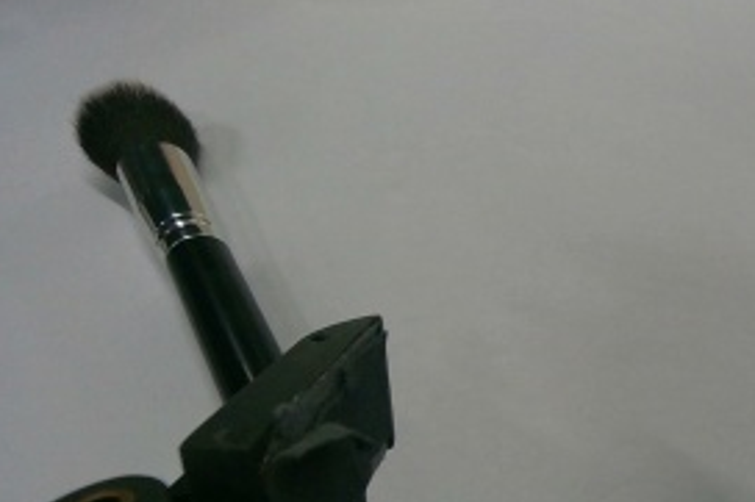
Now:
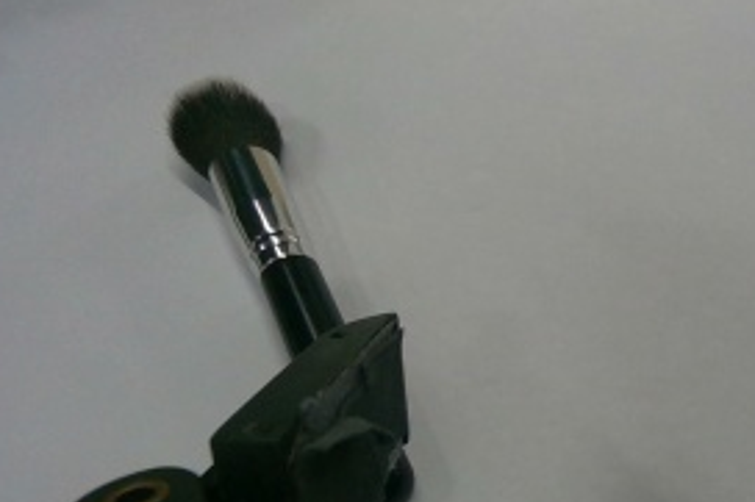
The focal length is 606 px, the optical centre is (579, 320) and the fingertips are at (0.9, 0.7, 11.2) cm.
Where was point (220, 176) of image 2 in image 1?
[128, 172]
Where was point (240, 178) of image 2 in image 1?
[147, 172]
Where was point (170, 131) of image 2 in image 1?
[76, 135]
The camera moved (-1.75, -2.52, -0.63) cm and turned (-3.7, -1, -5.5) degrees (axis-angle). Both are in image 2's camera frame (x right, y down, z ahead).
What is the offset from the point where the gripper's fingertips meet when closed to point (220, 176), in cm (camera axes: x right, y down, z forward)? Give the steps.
Match in image 1: (128, 172)
Lens distortion: small
Corrected for the turn = (128, 172) rotated by (3.7, 1, 5.5) degrees = (153, 89)
Parallax in y = 89 - 176 = -87 px
Pixels from centre = 89 - 320 = -231 px
Depth = (focal length · move down - pixels from centre · move ahead) / parallax = (606 · (-2.52) - (-231) · (-0.63)) / (-87) = (-1527.12 - 145.53) / (-87) = -1672.65 / (-87) = 19.2 cm
Right of the camera = (x - centre x) · depth / focal length = (220 - 579) · 19.2 / 606 = -11.4 cm
Down from the camera = (y - centre y) · depth / focal length = (176 - 320) · 19.2 / 606 = -4.6 cm
From the fingertips = (right, down, depth) - fingertips = (-11.4, -4.6, 19.2) - (0.9, 0.7, 11.2) = (-12.3, -5.3, 8.0) cm
Between the fingers? no
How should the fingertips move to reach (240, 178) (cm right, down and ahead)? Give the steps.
Match in image 1: (147, 172)
Lens distortion: small
Corrected for the turn = (147, 172) rotated by (3.7, 1, 5.5) degrees = (172, 91)
Parallax in y = 91 - 178 = -87 px
Pixels from centre = 91 - 320 = -229 px
Depth = (focal length · move down - pixels from centre · move ahead) / parallax = (606 · (-2.52) - (-229) · (-0.63)) / (-87) = (-1527.12 - 144.27) / (-87) = -1671.39 / (-87) = 19.2 cm
Right of the camera = (x - centre x) · depth / focal length = (240 - 579) · 19.2 / 606 = -10.7 cm
Down from the camera = (y - centre y) · depth / focal length = (178 - 320) · 19.2 / 606 = -4.5 cm
From the fingertips = (right, down, depth) - fingertips = (-10.7, -4.5, 19.2) - (0.9, 0.7, 11.2) = (-11.6, -5.2, 8.0) cm
Between the fingers? no
